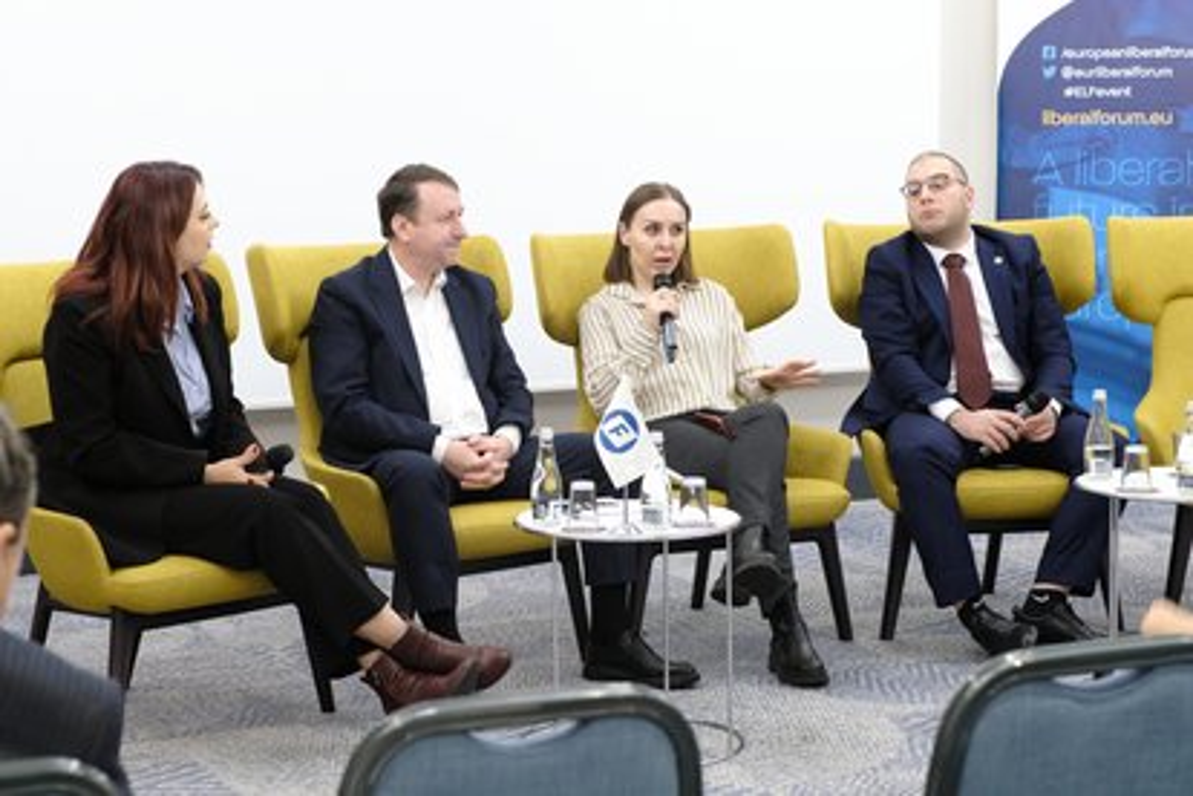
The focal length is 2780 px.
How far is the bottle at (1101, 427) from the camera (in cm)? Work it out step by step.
Edge pixels: (1100, 388), (1100, 477)
Physical size ≈ 20.7 cm
Size in pixels = 477 - 388 = 89 px
Depth = focal length × physical size / size in pixels = 2780 × 20.7 / 89 = 646.6 cm
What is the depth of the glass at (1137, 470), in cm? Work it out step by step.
Edge pixels: (1137, 443), (1137, 491)
Physical size ≈ 10.9 cm
Size in pixels = 491 - 443 = 48 px
Depth = focal length × physical size / size in pixels = 2780 × 10.9 / 48 = 631.3 cm
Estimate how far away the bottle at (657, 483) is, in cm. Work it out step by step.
Edge pixels: (655, 430), (655, 525)
Physical size ≈ 20.1 cm
Size in pixels = 525 - 430 = 95 px
Depth = focal length × physical size / size in pixels = 2780 × 20.1 / 95 = 588.2 cm
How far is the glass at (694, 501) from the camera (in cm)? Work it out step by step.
Edge pixels: (691, 476), (691, 526)
Physical size ≈ 10.7 cm
Size in pixels = 526 - 476 = 50 px
Depth = focal length × physical size / size in pixels = 2780 × 10.7 / 50 = 594.9 cm
